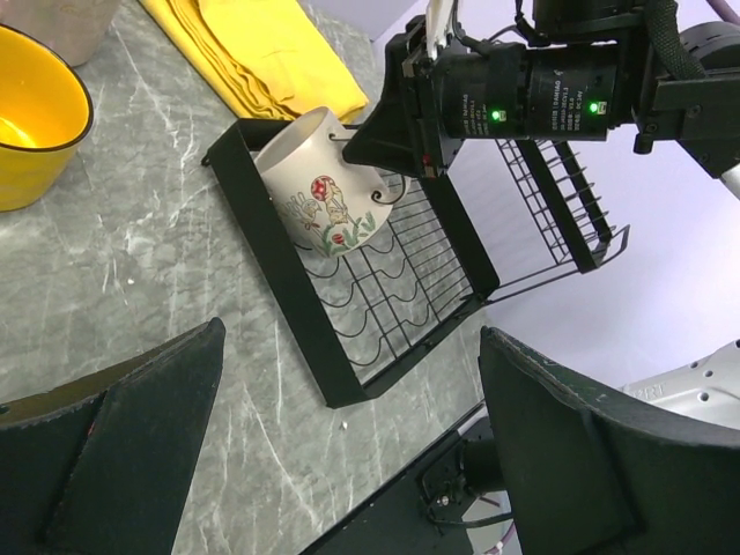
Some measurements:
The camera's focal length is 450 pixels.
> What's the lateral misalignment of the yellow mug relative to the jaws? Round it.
Estimate: 0.22 m left.
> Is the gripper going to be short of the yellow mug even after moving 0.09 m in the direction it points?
Yes
